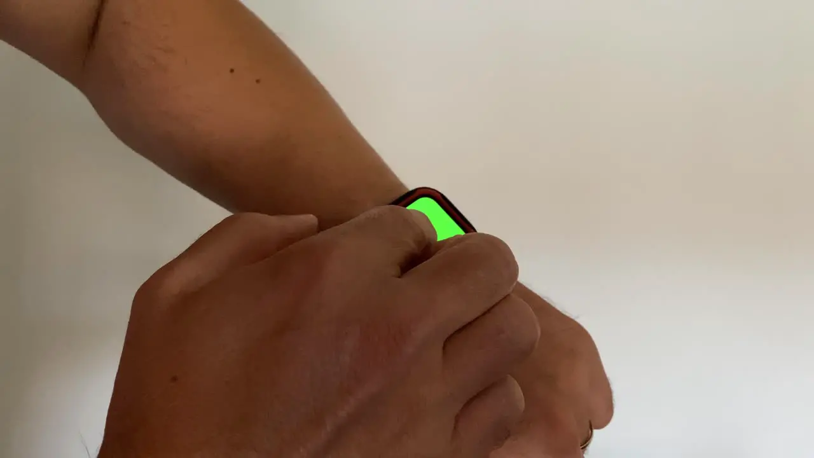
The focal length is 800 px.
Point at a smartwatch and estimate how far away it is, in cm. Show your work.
Location: (436, 212)
Opposite edges: (406, 193), (474, 231)
Apparent span = √((474 − 406)² + (231 − 193)²) = 78 px
Physical span ≈ 3.4 cm
Distance = focal length × physical span ÷ apparent span = 800 × 3.4 ÷ 78 = 34.9 cm
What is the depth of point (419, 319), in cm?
24.0
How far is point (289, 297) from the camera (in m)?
0.25
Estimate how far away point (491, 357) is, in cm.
25.1
